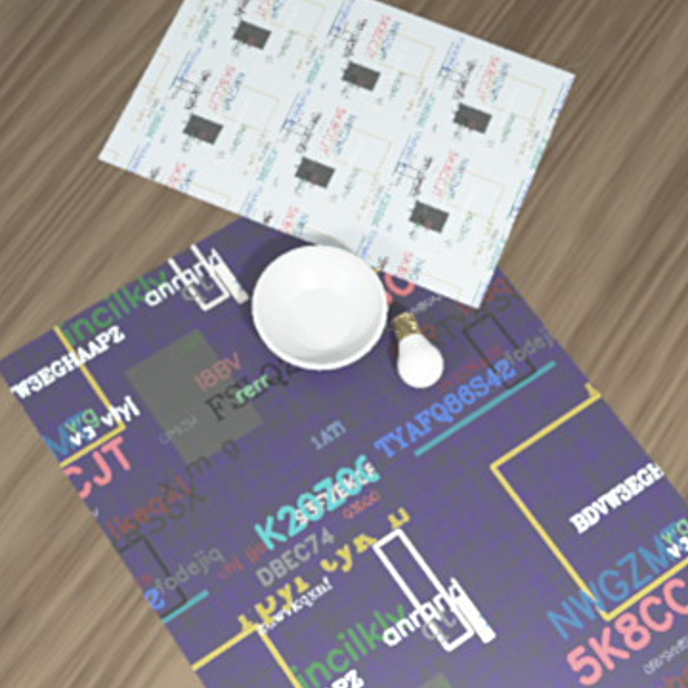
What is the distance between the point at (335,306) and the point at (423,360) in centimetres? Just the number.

8

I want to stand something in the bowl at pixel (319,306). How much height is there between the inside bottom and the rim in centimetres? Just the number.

2

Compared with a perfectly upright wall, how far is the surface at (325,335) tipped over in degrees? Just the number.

90

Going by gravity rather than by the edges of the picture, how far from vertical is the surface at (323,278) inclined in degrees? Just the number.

55

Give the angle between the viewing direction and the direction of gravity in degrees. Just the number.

22

